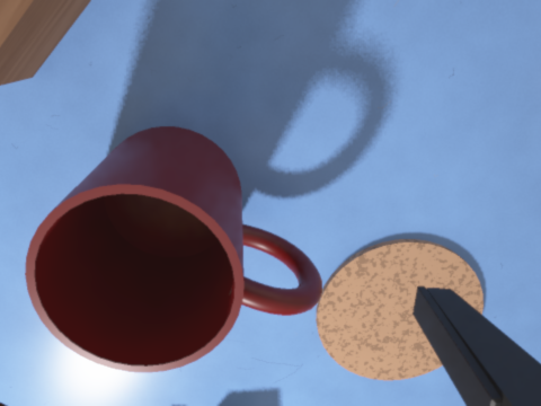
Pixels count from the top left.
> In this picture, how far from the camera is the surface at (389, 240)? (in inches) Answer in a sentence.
Relative to the camera, the surface at (389, 240) sits at a depth of 9.4 inches.
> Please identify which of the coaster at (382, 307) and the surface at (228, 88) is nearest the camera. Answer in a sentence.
Between the coaster at (382, 307) and the surface at (228, 88), the one that comes first in depth is the surface at (228, 88).
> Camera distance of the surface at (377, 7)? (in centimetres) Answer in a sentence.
Measured from the camera, the surface at (377, 7) is 19.7 centimetres away.
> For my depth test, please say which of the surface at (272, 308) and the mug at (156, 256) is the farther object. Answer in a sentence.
Checking the surface at (272, 308) against the mug at (156, 256), the farther from the camera turns out to be the mug at (156, 256).
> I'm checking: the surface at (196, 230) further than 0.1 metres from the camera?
Yep.
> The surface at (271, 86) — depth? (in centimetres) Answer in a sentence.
In this image, the depth of the surface at (271, 86) is roughly 20.5 centimetres.
